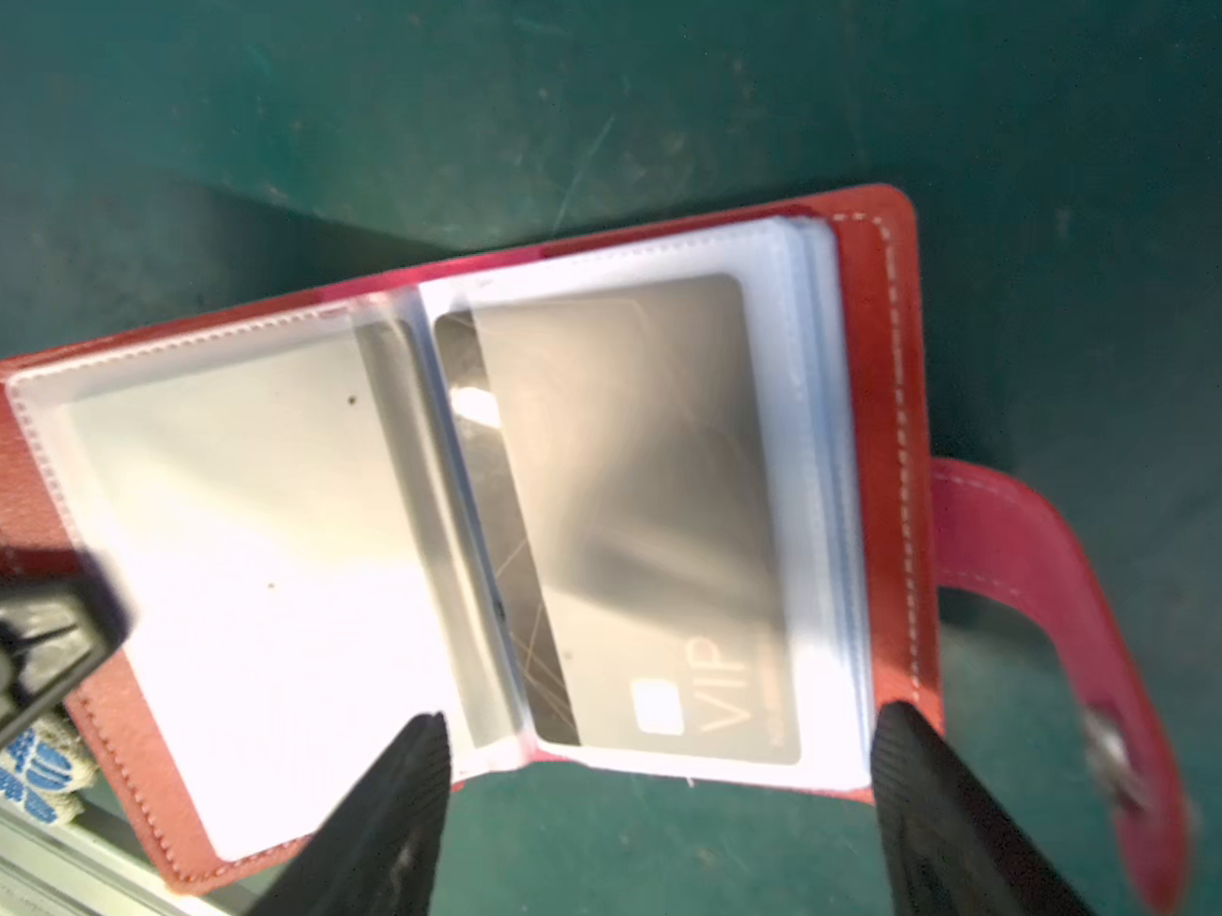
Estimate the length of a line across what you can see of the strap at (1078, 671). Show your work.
True span ≈ 7.6 cm
Endpoints: (942, 459), (1192, 848)
Span in the image = √((1192 - 942)² + (848 - 459)²) = 462 px
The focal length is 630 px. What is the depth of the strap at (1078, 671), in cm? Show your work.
Depth = focal length × true span / span in the image = 630 × 7.6 / 462 = 10.4 cm
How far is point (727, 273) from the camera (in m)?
0.089
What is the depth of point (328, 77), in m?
0.111
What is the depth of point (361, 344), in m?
0.101
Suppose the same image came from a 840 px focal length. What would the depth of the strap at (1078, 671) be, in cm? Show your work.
Depth = focal length × true span / span in the image = 840 × 7.6 / 462 = 13.8 cm
